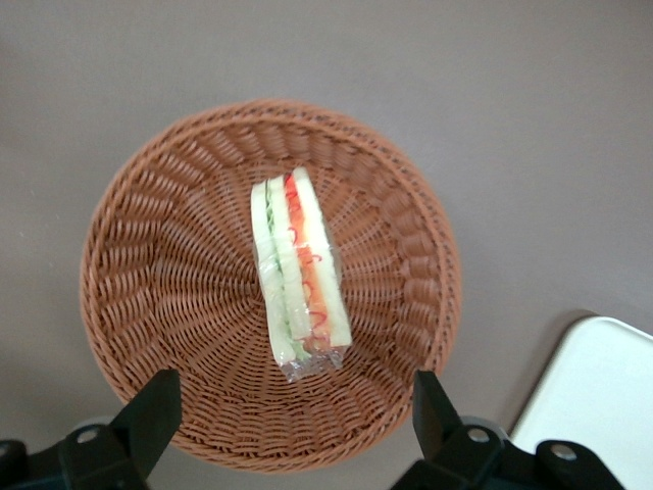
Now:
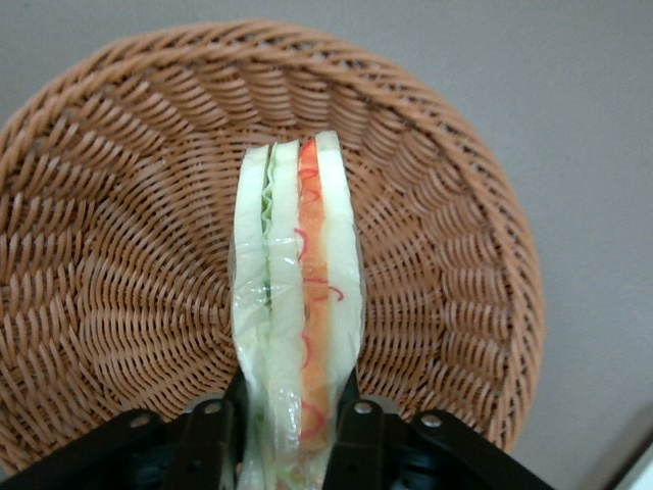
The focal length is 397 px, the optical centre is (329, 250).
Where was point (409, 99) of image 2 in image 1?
[356, 134]
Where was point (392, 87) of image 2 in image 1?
[345, 128]
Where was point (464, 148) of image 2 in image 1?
[393, 159]
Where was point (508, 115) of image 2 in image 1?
[428, 133]
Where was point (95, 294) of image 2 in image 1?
[165, 284]
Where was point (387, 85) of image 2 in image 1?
[342, 128]
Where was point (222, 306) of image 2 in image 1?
[253, 282]
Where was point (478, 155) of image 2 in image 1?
[402, 162]
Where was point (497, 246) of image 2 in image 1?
[422, 216]
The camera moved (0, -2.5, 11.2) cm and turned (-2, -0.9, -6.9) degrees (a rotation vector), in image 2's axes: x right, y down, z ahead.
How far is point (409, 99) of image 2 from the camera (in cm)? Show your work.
In image 1: (356, 134)
Lens distortion: small
Without the rotation = (356, 134) rotated by (2, 0.9, 6.9) degrees = (377, 123)
Disparity in x = 377 − 409 = -32 px
Pixels from centre = 377 − 329 = 48 px
Depth = (focal length × move right − pixels from centre × move ahead) / disparity = (397 × 0 − 48 × 11.2) / (-32) = (0 − 537.6) / (-32) = -537.6 / (-32) = 16.8 cm
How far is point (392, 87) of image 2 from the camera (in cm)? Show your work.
In image 1: (345, 128)
Lens distortion: small
Without the rotation = (345, 128) rotated by (2, 0.9, 6.9) degrees = (367, 116)
Disparity in y = 116 − 87 = 29 px
Pixels from centre = 116 − 250 = -134 px
Depth = (focal length × move down − pixels from centre × move ahead) / disparity = (397 × (-2.5) − (-134) × 11.2) / 29 = (-992.5 − (-1500.8)) / 29 = 508.3 / 29 = 17.5 cm
